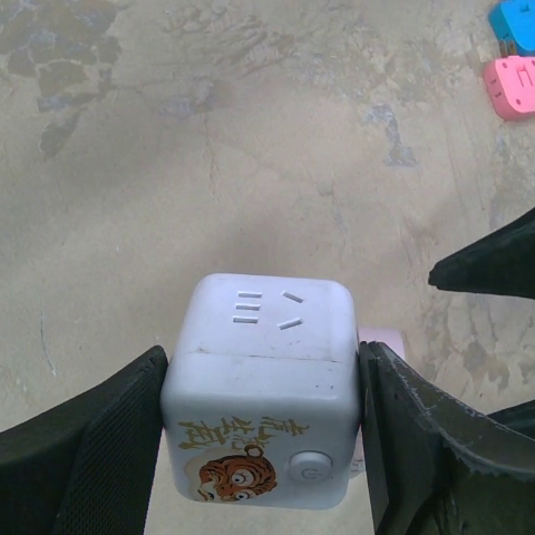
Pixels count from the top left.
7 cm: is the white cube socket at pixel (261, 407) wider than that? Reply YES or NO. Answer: NO
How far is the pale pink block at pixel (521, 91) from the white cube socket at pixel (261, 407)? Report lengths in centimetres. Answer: About 41.8 cm.
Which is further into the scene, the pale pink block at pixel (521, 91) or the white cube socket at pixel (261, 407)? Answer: The pale pink block, it's more distant.
